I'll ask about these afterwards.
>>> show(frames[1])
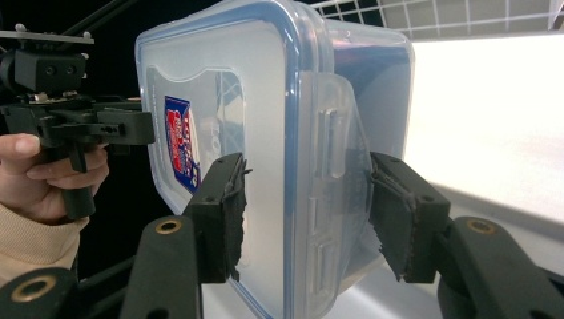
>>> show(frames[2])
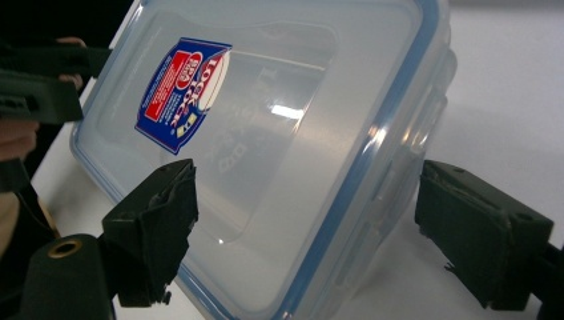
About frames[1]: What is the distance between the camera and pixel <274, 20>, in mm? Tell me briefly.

Around 77mm.

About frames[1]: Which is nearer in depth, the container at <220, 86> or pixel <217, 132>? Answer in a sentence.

The nearer one is the container at <220, 86>.

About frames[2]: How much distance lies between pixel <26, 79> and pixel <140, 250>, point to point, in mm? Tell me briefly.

142mm

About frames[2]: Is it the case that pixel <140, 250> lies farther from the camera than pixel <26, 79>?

no

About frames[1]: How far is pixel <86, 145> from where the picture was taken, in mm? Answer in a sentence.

That's 252mm.

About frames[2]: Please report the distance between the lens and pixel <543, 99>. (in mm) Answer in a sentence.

The depth is 118mm.

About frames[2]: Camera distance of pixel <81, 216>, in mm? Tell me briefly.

Around 285mm.

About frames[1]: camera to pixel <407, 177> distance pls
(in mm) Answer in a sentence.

The depth is 84mm.

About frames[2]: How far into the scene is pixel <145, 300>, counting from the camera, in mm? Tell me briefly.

Close to 66mm.

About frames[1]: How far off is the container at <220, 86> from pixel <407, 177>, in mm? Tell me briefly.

Roughly 85mm in a straight line.

